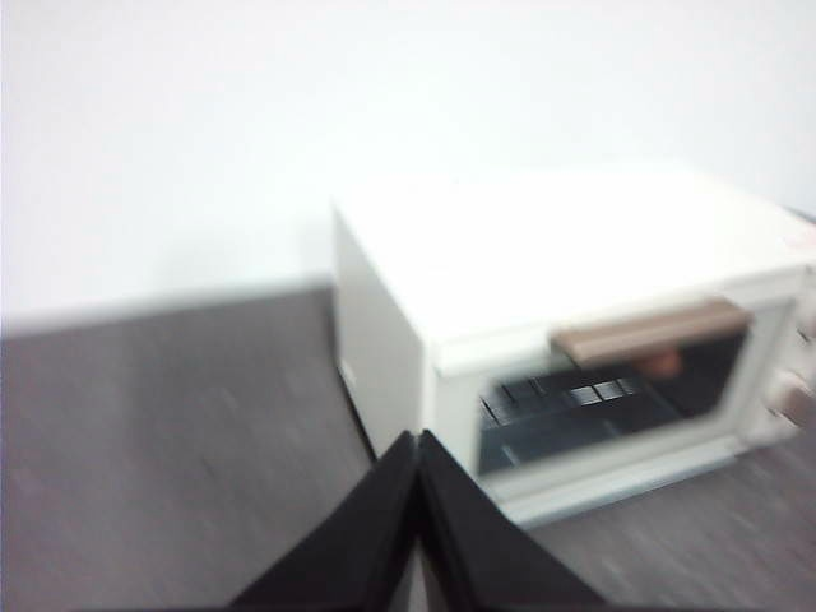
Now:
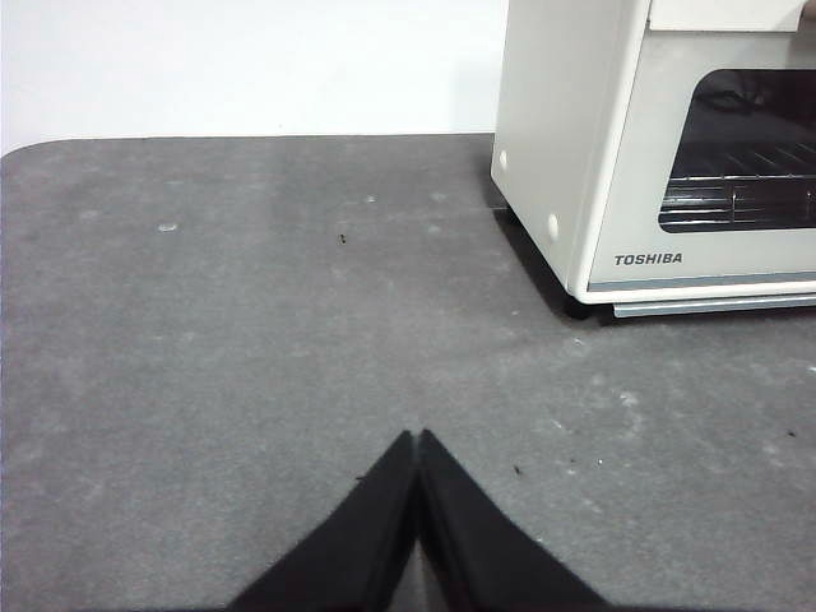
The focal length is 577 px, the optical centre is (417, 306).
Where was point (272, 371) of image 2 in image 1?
out of view
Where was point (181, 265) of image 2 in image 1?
[38, 529]
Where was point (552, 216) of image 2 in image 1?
hidden
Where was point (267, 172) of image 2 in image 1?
[118, 368]
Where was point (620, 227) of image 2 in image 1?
hidden
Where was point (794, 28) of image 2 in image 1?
[547, 354]
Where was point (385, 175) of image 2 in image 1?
[240, 356]
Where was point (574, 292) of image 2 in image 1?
hidden
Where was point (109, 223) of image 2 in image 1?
out of view
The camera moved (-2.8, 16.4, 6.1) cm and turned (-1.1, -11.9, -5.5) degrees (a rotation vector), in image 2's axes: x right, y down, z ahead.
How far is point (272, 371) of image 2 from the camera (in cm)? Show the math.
In image 1: out of view, so can't triangulate
Estimated depth ≈ 32.8 cm
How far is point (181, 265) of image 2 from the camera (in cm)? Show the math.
In image 1: (38, 529)
Lens distortion: small
Without the rotation = (38, 529) rotated by (1.1, 11.9, 5.5) degrees = (176, 466)
Parallax in y = 466 − 265 = 201 px
Pixels from centre = 466 − 306 = 160 px
Depth = (focal length × move down − pixels from centre × move ahead) ÷ parallax = (577 × 16.4 − 160 × 6.1) ÷ 201 = (9462.8 − 976) ÷ 201 = 8486.8 ÷ 201 = 42.2 cm
